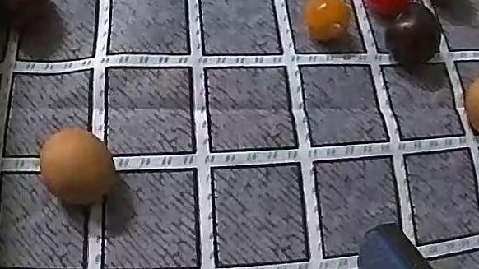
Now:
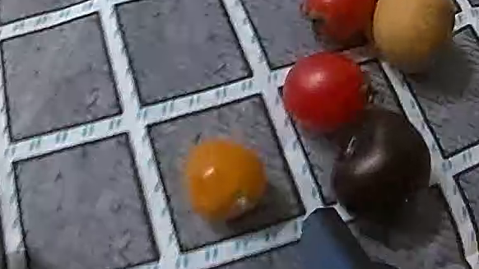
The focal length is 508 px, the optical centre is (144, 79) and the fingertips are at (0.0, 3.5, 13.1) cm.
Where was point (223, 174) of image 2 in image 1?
[330, 9]
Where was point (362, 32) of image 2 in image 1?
out of view
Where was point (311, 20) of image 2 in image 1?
out of view
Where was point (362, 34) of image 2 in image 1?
out of view
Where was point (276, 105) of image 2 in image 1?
out of view
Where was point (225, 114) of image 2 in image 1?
out of view
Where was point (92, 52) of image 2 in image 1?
out of view
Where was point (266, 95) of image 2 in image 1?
out of view
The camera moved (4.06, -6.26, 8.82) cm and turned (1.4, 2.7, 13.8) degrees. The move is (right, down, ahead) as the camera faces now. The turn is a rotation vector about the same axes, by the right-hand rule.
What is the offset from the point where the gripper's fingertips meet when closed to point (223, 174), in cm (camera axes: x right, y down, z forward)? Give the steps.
Match in image 1: (330, 9)
Lens distortion: large, but it mostly cancels out here
Corrected for the turn = (330, 9) rotated by (-1.4, -2.7, -13.8) degrees = (283, -16)
Disparity in y = -16 − 174 = -190 px
Pixels from centre = -16 − 79 = -95 px
Depth = (focal length × move down − pixels from centre × move ahead) ÷ disparity = (508 × (-6.26) − (-95) × 8.82) ÷ (-190) = (-3180.08 − (-837.9)) ÷ (-190) = -2342.18 ÷ (-190) = 12.3 cm
Right of the camera = (x − centre x) × depth ÷ focal length = (223 − 144) × 12.3 ÷ 508 = 1.9 cm
Down from the camera = (y − centre y) × depth ÷ focal length = (174 − 79) × 12.3 ÷ 508 = 2.3 cm
From the fingertips = (right, down, depth) − fingertips = (1.9, 2.3, 12.3) − (0.0, 3.5, 13.1) = (1.9, -1.2, -0.8) cm
Between the fingers? maybe
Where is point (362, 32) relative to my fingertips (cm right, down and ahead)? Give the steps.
Match in image 1: out of view, so can't triangulate
Estimated depth ≈ 13.7 cm
Right of the camera ≈ 6.3 cm
Down from the camera ≈ -1.4 cm
From the fingertips = (right, down, depth) − fingertips = (6.3, -1.4, 13.7) − (0.0, 3.5, 13.1) = (6.3, -4.9, 0.6) cm
Between the fingers? no
